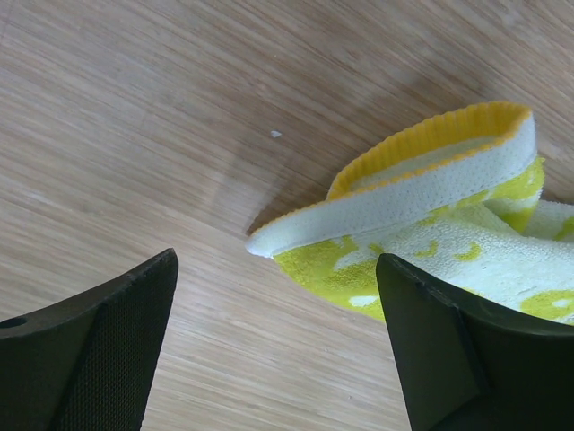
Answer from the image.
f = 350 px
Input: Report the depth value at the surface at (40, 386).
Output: 6.4 centimetres
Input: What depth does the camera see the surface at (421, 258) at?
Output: 14.8 centimetres
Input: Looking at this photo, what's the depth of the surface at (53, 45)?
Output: 13.3 centimetres
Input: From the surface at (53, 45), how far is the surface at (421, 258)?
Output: 16.9 centimetres
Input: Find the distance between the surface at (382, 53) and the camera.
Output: 13.4 centimetres
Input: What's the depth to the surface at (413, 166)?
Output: 14.0 centimetres
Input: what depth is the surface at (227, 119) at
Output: 14.7 centimetres
